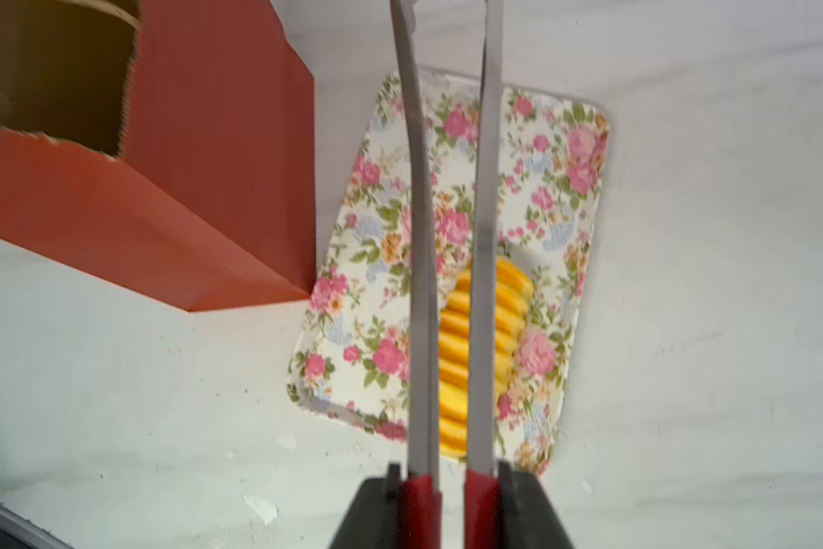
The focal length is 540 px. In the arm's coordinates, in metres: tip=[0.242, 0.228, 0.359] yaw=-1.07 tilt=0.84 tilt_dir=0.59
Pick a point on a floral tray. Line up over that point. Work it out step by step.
Floral tray: at (349, 369)
Going straight down, the gripper lands at: (447, 505)
Gap right in the image ≈ -0.115 m
Gap up in the image ≈ 0.052 m
Image right, in the arm's axes = (cos(yaw), sin(yaw)) = (cos(-1.07), sin(-1.07)) = (0.480, -0.877)
Image up, in the arm's axes = (-sin(yaw), cos(yaw)) = (0.877, 0.480)
Move = gap right × image right + gap up × image up = -0.115 × (0.480, -0.877) + 0.052 × (0.877, 0.480) = (-0.010, 0.126) m
Target = tip + move = (0.242, 0.228) + (-0.010, 0.126) = (0.232, 0.354) m
Distance to move = √((-0.010)² + 0.126²) = 0.126 m
Already lined up (within 0.02 m)? 0.126 ≥ 0.02, so no
